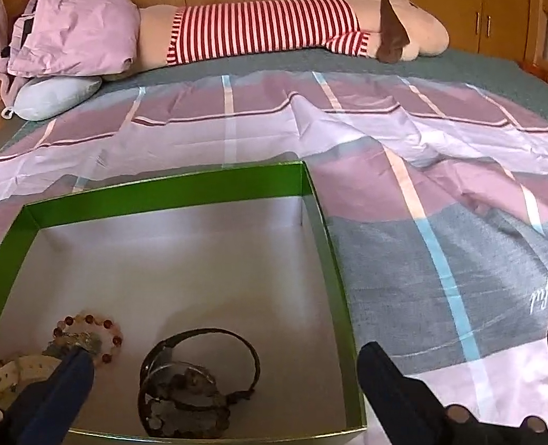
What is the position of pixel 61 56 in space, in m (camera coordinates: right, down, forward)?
(-0.448, -0.390, 0.539)

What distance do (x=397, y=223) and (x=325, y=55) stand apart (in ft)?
2.160

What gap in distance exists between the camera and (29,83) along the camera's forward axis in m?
0.609

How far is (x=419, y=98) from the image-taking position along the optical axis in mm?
552

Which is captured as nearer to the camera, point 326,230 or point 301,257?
point 326,230

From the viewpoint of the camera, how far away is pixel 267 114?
0.501m

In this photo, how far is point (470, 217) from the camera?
0.278 meters

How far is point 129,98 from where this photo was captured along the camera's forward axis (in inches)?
24.57

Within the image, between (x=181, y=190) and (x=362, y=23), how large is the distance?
2.550ft

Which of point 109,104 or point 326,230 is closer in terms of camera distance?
point 326,230

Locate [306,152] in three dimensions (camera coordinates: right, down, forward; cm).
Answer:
(4.2, -8.9, 40.7)

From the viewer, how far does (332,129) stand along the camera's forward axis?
0.402 metres

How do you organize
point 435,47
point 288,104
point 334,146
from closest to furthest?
1. point 334,146
2. point 288,104
3. point 435,47

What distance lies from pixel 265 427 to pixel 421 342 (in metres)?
0.132

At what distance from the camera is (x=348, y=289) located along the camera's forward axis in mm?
256

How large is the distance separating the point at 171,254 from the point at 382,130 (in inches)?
13.73

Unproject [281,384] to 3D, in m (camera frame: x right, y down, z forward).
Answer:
(0.008, 0.109, 0.200)

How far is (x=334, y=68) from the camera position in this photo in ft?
2.278

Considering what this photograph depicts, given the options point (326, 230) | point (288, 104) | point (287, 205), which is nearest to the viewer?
point (326, 230)

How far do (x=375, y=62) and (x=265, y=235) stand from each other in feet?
2.187

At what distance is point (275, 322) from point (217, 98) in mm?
461

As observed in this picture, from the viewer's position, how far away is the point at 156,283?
0.266 metres
